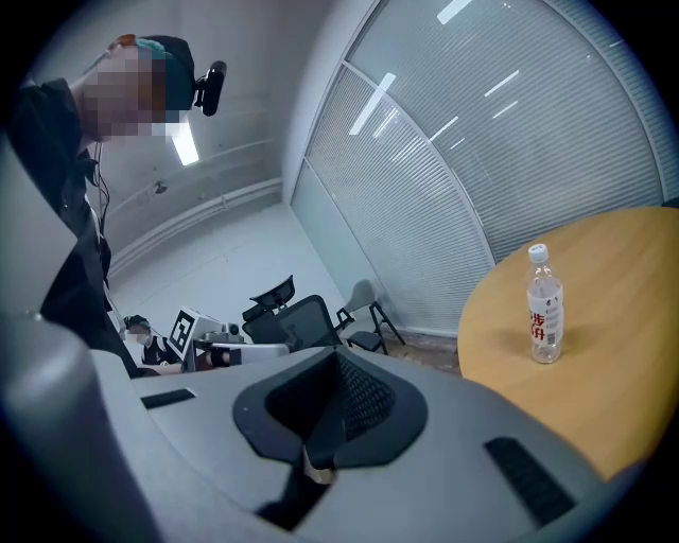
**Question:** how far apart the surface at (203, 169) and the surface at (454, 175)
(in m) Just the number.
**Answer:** 3.15

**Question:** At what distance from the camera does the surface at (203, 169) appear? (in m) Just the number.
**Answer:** 1.81

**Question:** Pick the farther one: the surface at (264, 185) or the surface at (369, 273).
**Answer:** surface at (264, 185)

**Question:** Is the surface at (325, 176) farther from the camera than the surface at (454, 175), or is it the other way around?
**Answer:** surface at (325, 176)

